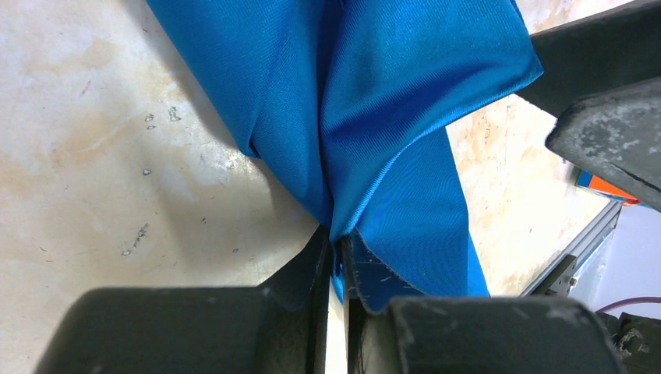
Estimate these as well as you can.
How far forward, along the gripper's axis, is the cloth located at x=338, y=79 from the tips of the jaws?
18 millimeters

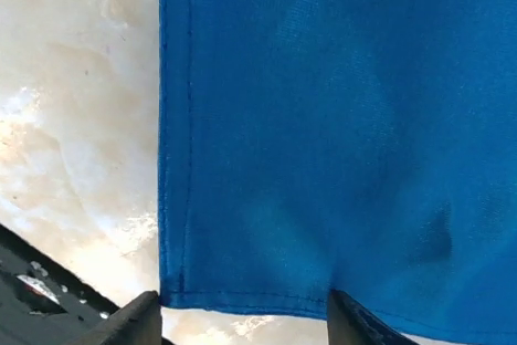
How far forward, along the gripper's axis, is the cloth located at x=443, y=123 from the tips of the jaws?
12 millimeters

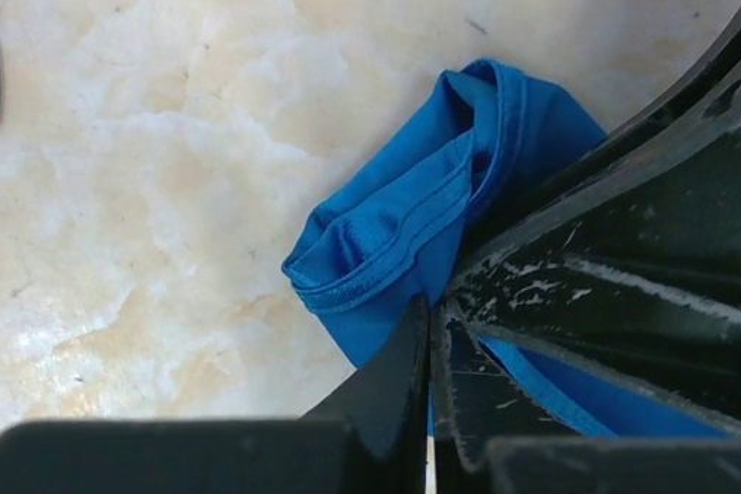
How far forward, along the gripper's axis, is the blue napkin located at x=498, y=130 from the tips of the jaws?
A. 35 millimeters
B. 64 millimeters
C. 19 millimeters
A

